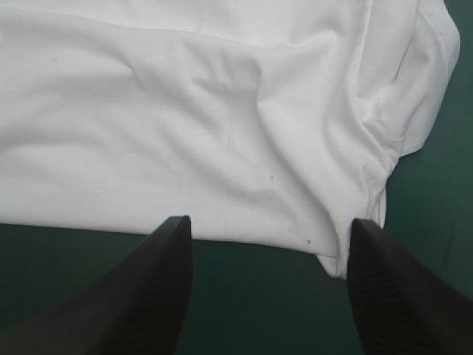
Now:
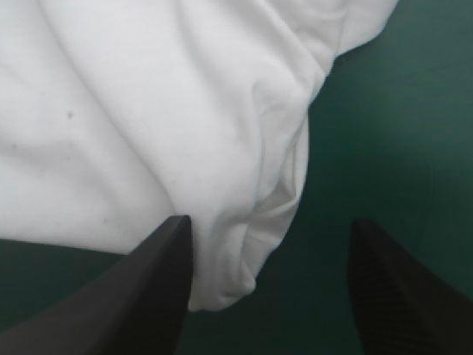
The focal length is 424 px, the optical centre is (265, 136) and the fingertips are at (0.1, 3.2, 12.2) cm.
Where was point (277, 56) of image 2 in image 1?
[373, 155]
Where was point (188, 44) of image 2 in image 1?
[329, 147]
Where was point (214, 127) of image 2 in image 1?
[346, 184]
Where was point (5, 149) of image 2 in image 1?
[237, 194]
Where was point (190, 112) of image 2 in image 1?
[331, 177]
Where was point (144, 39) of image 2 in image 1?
[309, 145]
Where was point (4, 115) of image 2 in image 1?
[239, 178]
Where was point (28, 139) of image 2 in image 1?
[249, 188]
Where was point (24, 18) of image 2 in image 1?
[248, 134]
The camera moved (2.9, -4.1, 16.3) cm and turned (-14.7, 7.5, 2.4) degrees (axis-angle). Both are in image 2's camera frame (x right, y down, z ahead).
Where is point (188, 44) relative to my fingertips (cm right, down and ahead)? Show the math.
In image 1: (329, 147)
Lens distortion: small
Corrected for the turn = (329, 147) rotated by (14.7, -7.5, -2.4) degrees = (272, 35)
Parallax in x = 272 − 188 = 84 px
Pixels from centre = 272 − 265 = 7 px
Depth = (focal length × move right − pixels from centre × move ahead) / parallax = (424 × 2.9 − 7 × 16.3) / 84 = (1229.6 − 114.1) / 84 = 1115.5 / 84 = 13.3 cm
Right of the camera = (x − centre x) × depth / focal length = (188 − 265) × 13.3 / 424 = -2.4 cm
Down from the camera = (y − centre y) × depth / focal length = (44 − 136) × 13.3 / 424 = -2.9 cm
Offset = (right, down, depth) − fingertips = (-2.4, -2.9, 13.3) − (0.1, 3.2, 12.2) = (-2.5, -6.1, 1.1) cm
Between the fingers? no
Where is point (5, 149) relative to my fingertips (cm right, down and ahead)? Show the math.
In image 1: (237, 194)
Lens distortion: small
Corrected for the turn = (237, 194) rotated by (14.7, -7.5, -2.4) degrees = (180, 87)
Parallax in x = 180 − 5 = 175 px
Pixels from centre = 180 − 265 = -85 px
Depth = (focal length × move right − pixels from centre × move ahead) / parallax = (424 × 2.9 − (-85) × 16.3) / 175 = (1229.6 − (-1385.5)) / 175 = 2615.1 / 175 = 14.9 cm
Right of the camera = (x − centre x) × depth / focal length = (5 − 265) × 14.9 / 424 = -9.1 cm
Down from the camera = (y − centre y) × depth / focal length = (149 − 136) × 14.9 / 424 = 0.5 cm
Offset = (right, down, depth) − fingertips = (-9.1, 0.5, 14.9) − (0.1, 3.2, 12.2) = (-9.2, -2.7, 2.7) cm
Between the fingers? no
